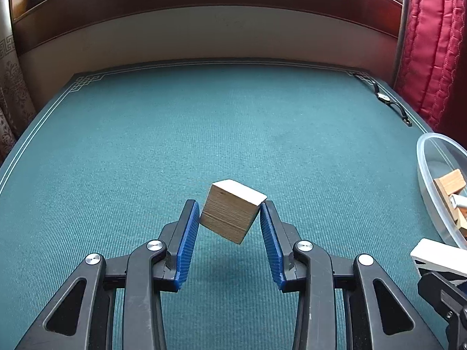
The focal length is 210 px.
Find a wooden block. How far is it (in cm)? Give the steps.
Pixel: (230, 209)
Endpoints: (218, 233), (242, 184)
Span in the image = sqrt((242 - 218)^2 + (233 - 184)^2) = 55 px
True span: about 3.3 cm
Depth = focal length * true span / span in the image = 210 * 3.3 / 55 = 12.6 cm
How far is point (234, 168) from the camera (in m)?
0.205
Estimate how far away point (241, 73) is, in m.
0.368
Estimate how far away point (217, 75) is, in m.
0.358
